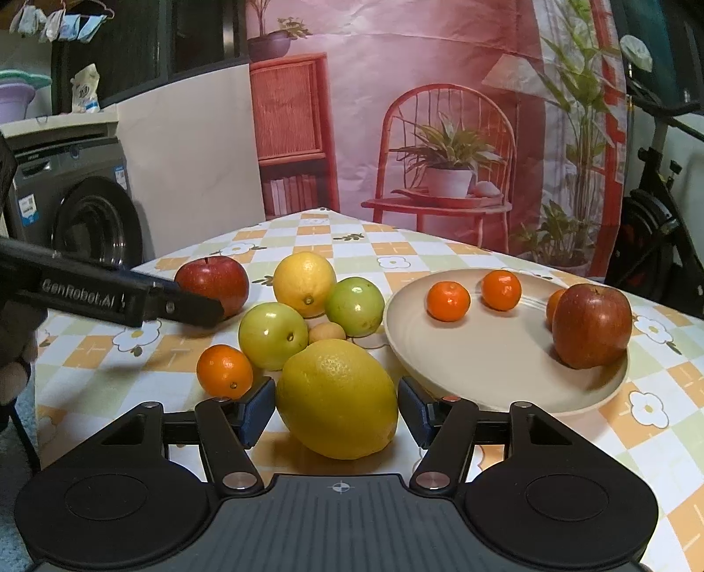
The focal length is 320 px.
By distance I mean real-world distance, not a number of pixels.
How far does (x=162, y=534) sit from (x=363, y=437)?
9.4 centimetres

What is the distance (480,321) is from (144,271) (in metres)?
0.455

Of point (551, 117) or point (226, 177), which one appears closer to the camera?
point (551, 117)

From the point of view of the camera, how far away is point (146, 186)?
1115mm

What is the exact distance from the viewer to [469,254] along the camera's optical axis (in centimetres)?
41.8

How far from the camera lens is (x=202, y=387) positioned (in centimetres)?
19.5

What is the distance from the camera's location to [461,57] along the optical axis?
65.7cm

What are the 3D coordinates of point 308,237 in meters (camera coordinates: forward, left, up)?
(0.505, 0.045, 0.109)

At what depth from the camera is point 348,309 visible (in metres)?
0.241

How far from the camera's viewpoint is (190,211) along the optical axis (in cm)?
118.6

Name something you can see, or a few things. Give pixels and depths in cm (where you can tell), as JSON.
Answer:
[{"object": "beige plate", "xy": [483, 352], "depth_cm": 22.3}, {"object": "washing machine", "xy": [79, 211], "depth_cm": 84.5}, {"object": "small tan fruit", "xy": [327, 332]}, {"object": "red apple", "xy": [213, 281], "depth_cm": 26.3}, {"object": "big yellow lemon", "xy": [336, 398], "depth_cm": 12.0}, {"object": "tangerine", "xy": [224, 369], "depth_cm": 18.8}]

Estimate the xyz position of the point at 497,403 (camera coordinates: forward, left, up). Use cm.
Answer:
(18.0, -9.9, -5.9)

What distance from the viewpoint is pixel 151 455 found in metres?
0.059

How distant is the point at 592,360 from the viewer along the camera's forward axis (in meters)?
0.170

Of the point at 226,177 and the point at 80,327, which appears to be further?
the point at 226,177

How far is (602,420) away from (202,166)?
4.351 ft

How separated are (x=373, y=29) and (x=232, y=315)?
0.835 metres

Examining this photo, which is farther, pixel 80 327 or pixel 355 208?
pixel 355 208
